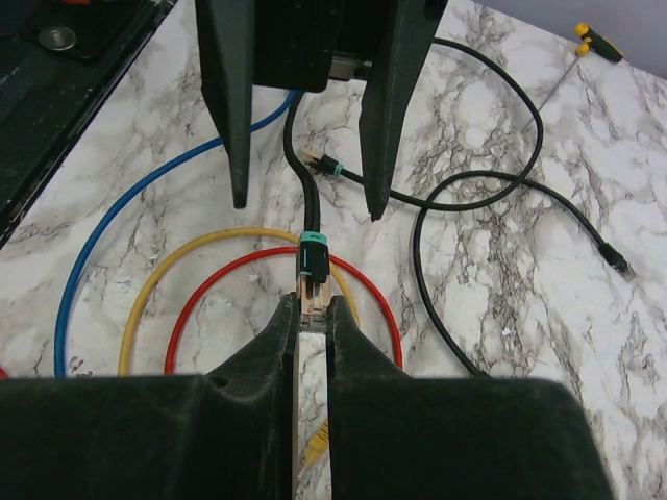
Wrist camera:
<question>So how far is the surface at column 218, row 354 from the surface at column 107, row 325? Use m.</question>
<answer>0.08 m</answer>
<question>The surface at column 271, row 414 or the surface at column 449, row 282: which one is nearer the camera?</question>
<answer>the surface at column 271, row 414</answer>
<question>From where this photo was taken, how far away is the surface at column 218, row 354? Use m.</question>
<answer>0.30 m</answer>
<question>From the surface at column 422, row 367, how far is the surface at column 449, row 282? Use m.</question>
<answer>0.08 m</answer>
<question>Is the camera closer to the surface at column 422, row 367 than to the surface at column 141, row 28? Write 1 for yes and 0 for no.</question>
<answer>1</answer>
